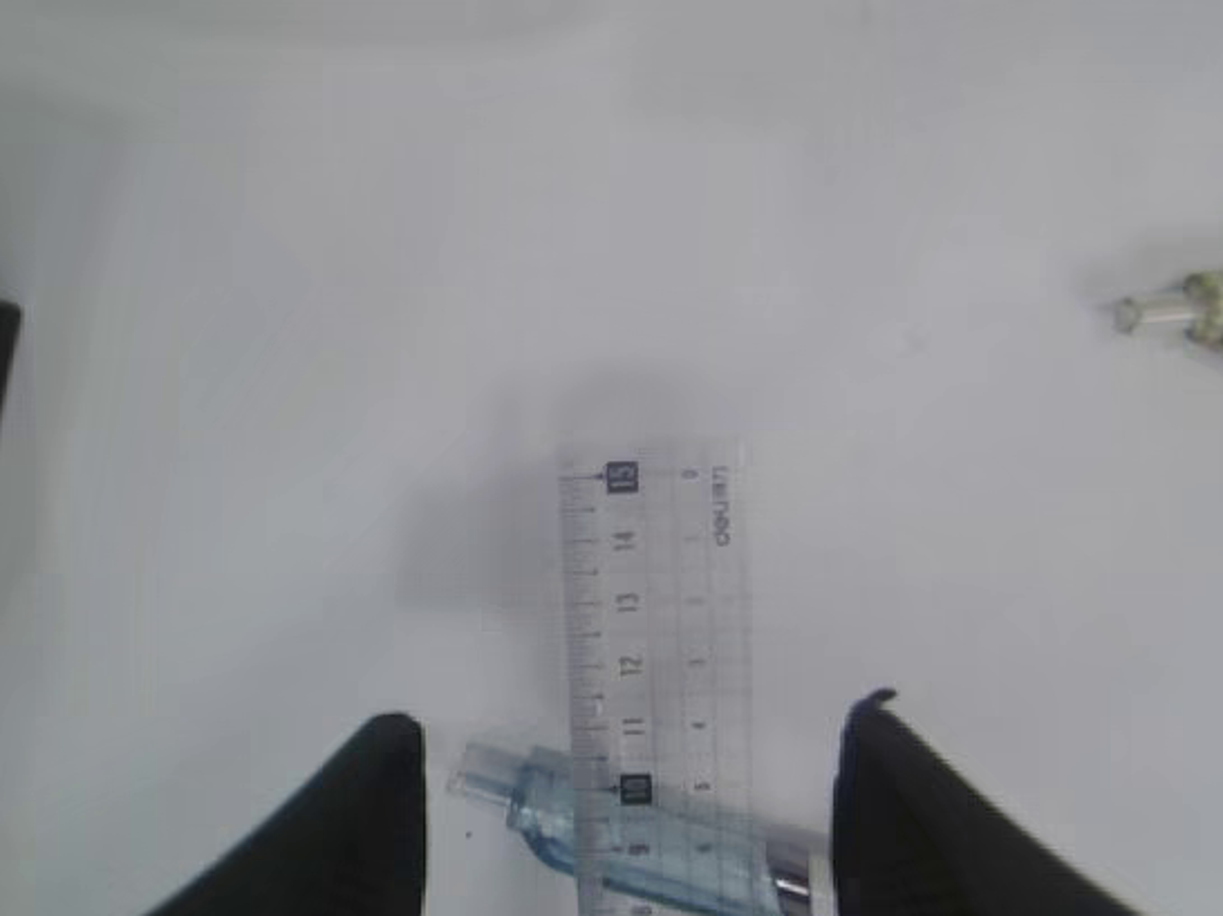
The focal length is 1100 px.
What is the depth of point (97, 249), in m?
0.183
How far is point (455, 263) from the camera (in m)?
0.181
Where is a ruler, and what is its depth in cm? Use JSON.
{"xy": [650, 513], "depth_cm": 18.2}
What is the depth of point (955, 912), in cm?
8.5
